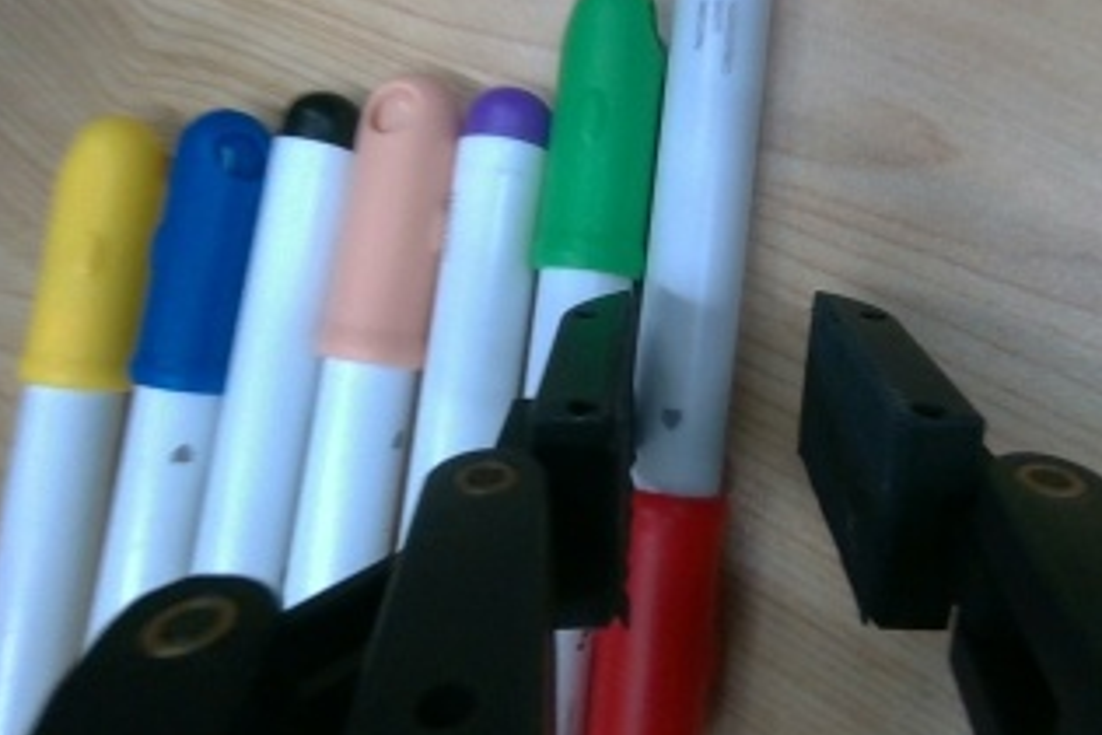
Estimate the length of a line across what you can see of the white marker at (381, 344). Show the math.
Physical size ~ 1.6 cm
Edge pixels: (324, 335), (424, 352)
Size in the image = sqrt((424 - 324)**2 + (352 - 335)**2) = 101 px
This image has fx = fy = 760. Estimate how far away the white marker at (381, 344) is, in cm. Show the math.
Distance from the camera = focal length * physical size / size in the image = 760 * 1.6 / 101 = 12.0 cm
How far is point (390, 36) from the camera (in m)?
0.137
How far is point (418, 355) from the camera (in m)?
0.119
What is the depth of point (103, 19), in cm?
14.8
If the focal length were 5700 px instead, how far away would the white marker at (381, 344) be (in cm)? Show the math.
Distance from the camera = focal length * physical size / size in the image = 5700 * 1.6 / 101 = 90.3 cm
